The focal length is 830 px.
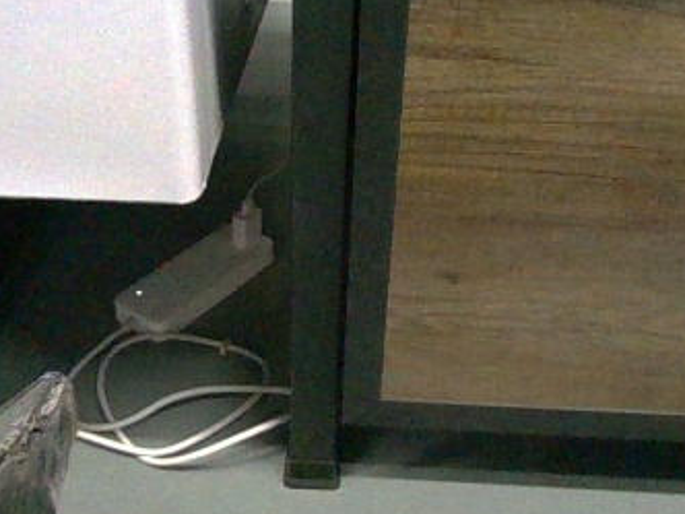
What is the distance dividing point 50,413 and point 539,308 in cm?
56.4

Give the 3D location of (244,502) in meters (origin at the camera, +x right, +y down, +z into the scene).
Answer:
(-0.091, 0.228, 0.769)

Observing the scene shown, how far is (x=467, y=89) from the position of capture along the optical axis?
1.732ft

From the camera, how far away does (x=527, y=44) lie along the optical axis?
1.675 feet

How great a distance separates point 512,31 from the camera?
507 mm

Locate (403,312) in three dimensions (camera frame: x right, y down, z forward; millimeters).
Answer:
(47, 43, 638)

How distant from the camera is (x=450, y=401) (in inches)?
27.25

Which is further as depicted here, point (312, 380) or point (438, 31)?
point (312, 380)

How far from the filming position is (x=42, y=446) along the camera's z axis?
89 mm

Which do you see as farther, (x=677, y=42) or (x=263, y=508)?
(x=263, y=508)

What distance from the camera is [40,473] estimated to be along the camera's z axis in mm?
89

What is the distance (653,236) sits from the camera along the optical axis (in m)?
0.582

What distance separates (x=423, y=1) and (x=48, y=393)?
0.450m

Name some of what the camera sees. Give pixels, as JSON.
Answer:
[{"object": "white power adapter", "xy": [194, 275]}]

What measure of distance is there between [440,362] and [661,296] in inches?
6.88

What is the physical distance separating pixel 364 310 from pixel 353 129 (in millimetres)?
152

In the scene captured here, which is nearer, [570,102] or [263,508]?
[570,102]

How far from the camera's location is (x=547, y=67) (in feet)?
1.699
